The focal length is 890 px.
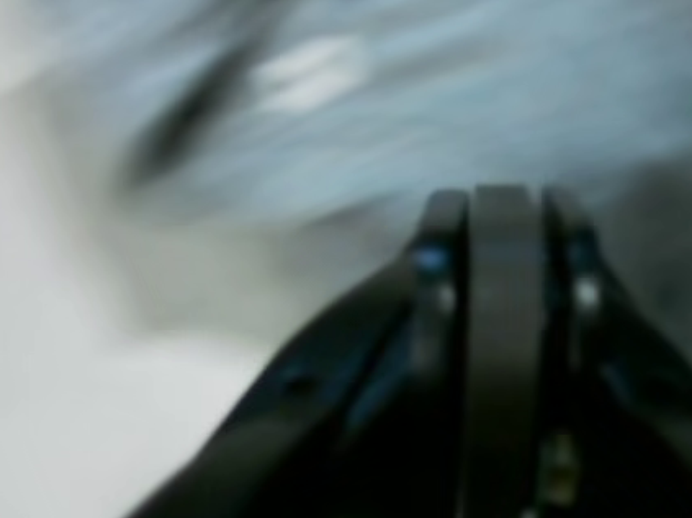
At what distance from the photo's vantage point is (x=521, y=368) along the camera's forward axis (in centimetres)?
9.3

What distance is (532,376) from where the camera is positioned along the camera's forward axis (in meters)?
0.09

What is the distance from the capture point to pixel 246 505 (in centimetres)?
7.1

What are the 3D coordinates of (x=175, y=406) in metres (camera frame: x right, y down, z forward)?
(-0.040, 0.036, 0.226)

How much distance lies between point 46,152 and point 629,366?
199 mm

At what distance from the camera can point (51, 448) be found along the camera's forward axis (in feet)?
0.72

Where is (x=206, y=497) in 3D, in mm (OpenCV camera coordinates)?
(-11, 19, 73)

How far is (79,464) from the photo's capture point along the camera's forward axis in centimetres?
21.8

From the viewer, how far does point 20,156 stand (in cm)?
24.9

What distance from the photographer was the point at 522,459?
0.10 meters

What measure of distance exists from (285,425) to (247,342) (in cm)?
15.3

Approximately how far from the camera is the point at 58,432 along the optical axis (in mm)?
221

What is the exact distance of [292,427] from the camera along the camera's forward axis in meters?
0.08

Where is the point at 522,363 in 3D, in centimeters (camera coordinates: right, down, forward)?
(1.9, 1.1, 9.3)
